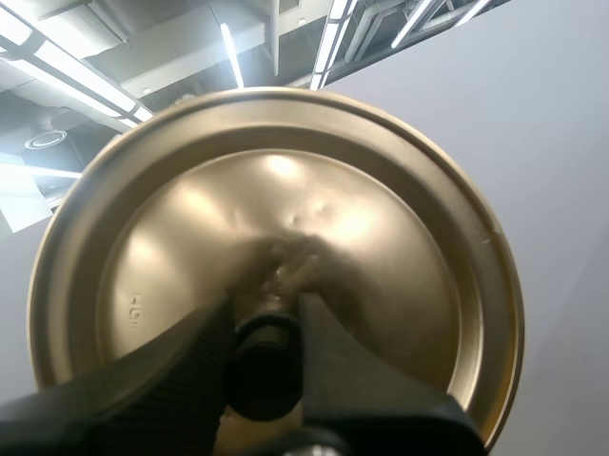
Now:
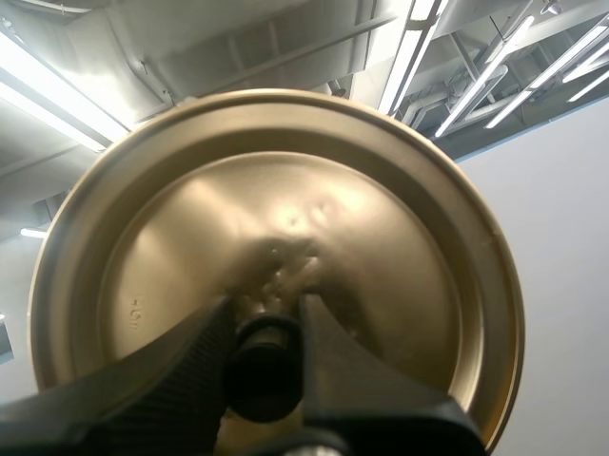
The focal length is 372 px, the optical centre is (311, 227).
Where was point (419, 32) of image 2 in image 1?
out of view
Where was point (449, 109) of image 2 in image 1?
[406, 16]
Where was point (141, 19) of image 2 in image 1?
out of view
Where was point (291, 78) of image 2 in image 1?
out of view
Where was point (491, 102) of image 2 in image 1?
[450, 9]
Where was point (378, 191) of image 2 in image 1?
moved
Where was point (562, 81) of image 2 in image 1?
out of view
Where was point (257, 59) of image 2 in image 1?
out of view
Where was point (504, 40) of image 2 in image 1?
out of view
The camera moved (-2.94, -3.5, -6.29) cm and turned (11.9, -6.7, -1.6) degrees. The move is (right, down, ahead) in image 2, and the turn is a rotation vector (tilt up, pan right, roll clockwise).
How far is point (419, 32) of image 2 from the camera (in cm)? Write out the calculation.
Match in image 1: out of view, so can't triangulate
Estimated depth ≈ 210.9 cm
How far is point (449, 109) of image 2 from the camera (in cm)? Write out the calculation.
Match in image 1: (406, 16)
Lens distortion: small
Without the rotation = (406, 16) rotated by (-11.9, 6.7, 1.6) degrees = (448, 106)
Parallax in y = 106 − 109 = -3 px, too small to triangulate
Estimated depth ≈ 452.9 cm
